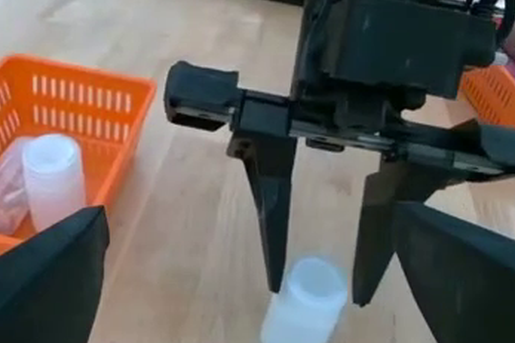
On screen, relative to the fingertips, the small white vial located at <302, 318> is lower.
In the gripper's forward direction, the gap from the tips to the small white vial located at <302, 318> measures 0.087 m.
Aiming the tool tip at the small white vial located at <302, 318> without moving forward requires 0.034 m to the right and 0.103 m down.
